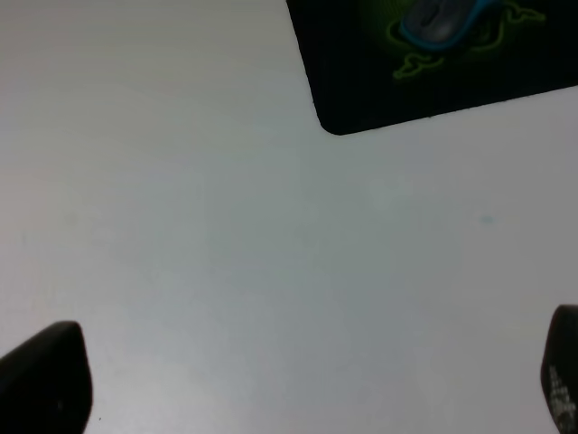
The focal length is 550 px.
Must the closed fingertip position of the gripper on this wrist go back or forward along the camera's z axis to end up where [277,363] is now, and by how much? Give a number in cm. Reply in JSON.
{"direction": "forward", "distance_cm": 23.2}

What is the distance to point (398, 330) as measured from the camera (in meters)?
0.360

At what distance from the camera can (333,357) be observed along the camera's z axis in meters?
0.355

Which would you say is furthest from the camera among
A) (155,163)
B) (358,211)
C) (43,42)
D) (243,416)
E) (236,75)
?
(43,42)

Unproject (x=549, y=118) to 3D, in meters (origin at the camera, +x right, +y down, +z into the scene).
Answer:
(0.202, -0.081, 0.438)

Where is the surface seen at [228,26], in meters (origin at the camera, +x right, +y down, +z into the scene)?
(-0.062, -0.185, 0.528)

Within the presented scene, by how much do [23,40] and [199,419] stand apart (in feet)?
1.360

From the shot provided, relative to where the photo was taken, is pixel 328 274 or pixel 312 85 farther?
pixel 312 85

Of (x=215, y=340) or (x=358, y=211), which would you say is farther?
(x=358, y=211)

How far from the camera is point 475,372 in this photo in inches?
13.46

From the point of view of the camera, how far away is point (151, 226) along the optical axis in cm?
41.9

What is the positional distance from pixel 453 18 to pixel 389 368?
0.983 feet

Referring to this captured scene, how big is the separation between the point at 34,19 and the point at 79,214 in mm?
252

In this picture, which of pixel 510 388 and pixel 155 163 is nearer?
pixel 510 388

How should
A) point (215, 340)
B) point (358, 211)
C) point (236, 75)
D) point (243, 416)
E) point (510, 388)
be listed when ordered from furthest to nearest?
point (236, 75)
point (358, 211)
point (215, 340)
point (243, 416)
point (510, 388)

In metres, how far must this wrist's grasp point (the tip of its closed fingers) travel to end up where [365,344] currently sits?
0.243

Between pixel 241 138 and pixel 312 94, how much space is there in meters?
0.074

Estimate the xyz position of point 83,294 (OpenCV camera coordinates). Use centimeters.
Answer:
(-15.1, 5.3, 39.4)

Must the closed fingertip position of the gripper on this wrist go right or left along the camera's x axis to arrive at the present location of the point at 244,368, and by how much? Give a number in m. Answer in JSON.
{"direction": "left", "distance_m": 0.036}

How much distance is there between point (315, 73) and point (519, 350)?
0.411 metres

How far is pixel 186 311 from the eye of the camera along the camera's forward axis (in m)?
0.381

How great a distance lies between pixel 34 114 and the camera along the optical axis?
48.9 cm

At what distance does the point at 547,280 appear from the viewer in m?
0.369

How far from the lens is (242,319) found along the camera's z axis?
374mm

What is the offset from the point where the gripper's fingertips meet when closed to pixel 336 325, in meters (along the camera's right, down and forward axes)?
(0.025, 0.040, 0.242)

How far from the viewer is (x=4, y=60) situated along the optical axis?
0.529 metres

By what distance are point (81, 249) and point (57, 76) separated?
19.2 centimetres
